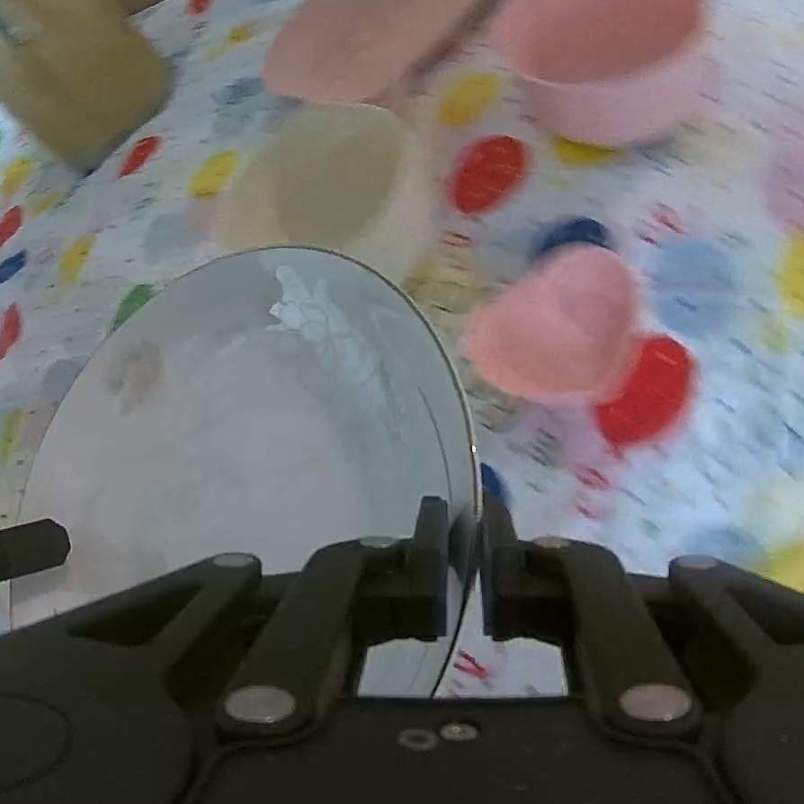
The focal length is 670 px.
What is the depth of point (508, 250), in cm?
32.8
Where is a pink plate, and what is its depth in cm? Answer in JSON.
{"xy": [377, 13], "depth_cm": 46.4}
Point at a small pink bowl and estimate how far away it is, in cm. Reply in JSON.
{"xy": [557, 328], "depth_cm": 29.7}
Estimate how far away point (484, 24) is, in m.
0.41
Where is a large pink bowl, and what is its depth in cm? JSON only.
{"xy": [611, 49], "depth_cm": 34.1}
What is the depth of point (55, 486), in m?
0.20
